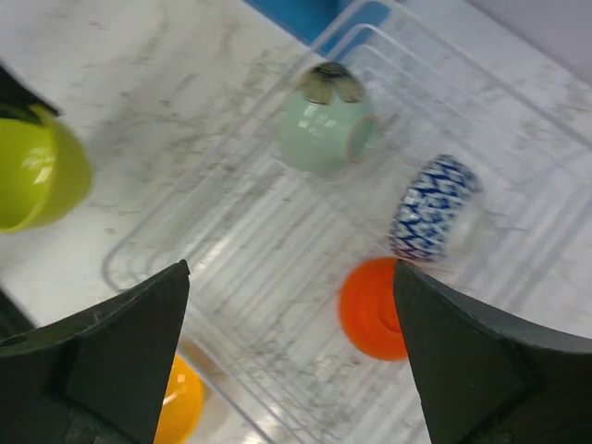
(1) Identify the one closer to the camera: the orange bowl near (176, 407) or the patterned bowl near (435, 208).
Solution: The patterned bowl.
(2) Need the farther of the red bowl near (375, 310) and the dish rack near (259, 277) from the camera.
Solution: The dish rack.
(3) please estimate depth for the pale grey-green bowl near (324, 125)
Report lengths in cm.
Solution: Around 34.5 centimeters.
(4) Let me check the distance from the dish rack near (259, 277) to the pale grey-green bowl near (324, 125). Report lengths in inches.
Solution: Around 7.7 inches.
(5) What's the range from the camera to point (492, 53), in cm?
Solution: Around 49.0 centimeters.
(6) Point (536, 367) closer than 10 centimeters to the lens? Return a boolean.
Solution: True
